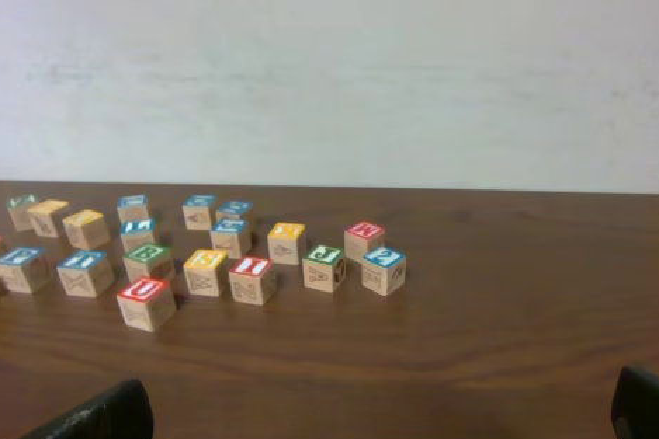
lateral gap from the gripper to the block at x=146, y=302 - 18cm to the left.
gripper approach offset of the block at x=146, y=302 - 23cm.
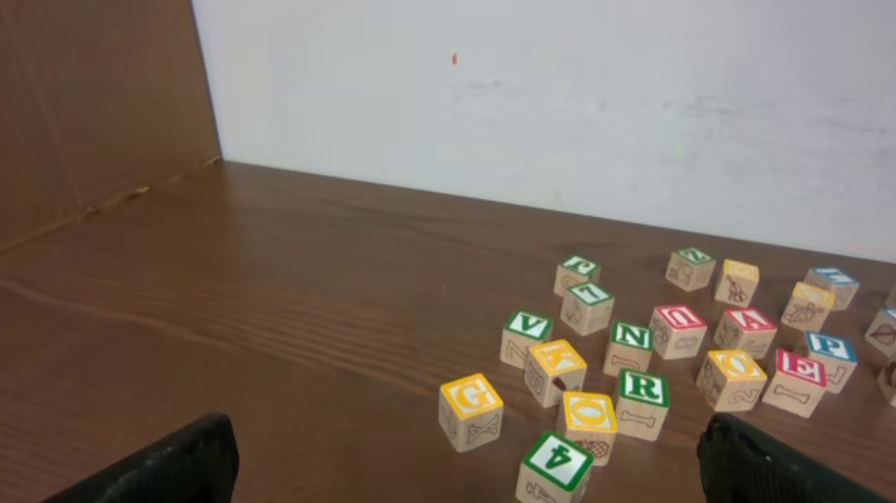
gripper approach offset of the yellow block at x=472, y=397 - 16cm.
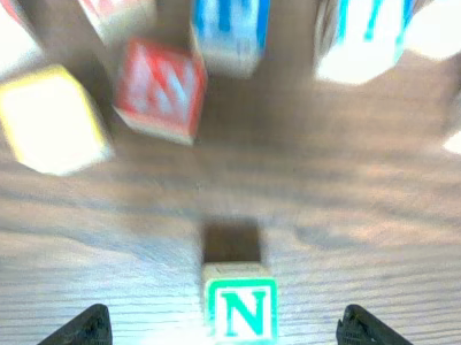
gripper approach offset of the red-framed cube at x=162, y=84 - 8cm.
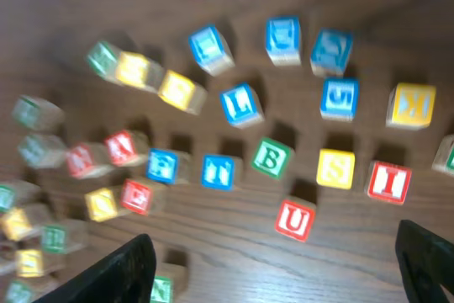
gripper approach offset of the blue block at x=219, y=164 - 16cm.
